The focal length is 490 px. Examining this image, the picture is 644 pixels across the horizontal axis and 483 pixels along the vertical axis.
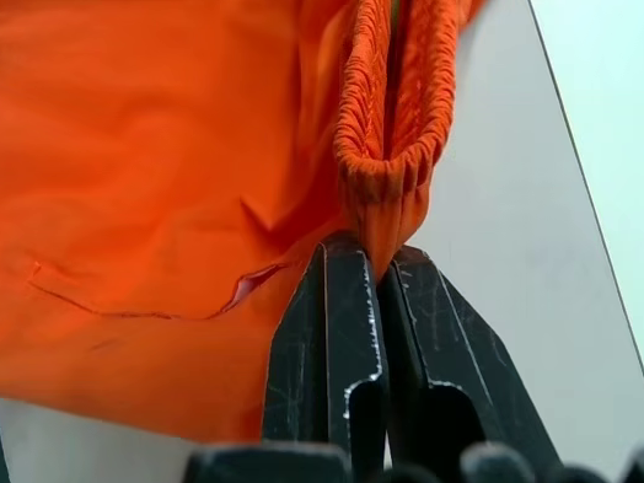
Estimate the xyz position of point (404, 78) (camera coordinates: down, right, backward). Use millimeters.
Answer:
(-35, 18, -102)

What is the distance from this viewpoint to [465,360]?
62mm

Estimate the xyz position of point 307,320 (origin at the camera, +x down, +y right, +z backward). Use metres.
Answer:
(0.011, -0.002, -0.067)

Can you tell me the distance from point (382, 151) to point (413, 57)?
2.6 cm

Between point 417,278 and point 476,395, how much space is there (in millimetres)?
19

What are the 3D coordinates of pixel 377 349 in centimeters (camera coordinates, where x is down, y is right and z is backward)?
(1.4, 0.7, -6.2)

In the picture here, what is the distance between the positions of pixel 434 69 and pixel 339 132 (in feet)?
0.090

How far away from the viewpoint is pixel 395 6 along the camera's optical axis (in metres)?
0.111

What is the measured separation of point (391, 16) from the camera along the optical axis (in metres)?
0.108

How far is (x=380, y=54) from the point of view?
0.099m

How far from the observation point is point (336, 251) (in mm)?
74

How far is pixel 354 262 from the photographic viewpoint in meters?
0.073

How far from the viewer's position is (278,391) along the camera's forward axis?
5.9cm

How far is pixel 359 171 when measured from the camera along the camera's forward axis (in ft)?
0.244

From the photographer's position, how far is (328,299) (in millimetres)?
67
